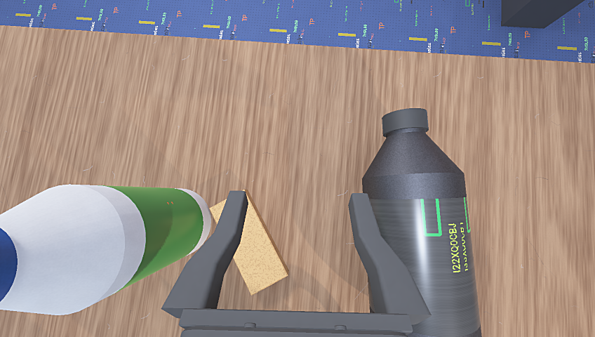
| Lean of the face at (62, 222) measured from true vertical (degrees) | 31 |
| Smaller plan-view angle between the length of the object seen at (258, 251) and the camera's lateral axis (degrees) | 62 |
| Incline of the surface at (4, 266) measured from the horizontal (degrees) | 90 |
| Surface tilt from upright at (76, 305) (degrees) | 31 |
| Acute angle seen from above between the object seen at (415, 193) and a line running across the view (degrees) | 88 |
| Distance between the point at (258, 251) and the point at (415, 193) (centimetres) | 12 |
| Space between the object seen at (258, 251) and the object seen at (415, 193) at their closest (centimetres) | 6 |
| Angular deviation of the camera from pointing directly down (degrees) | 7 |
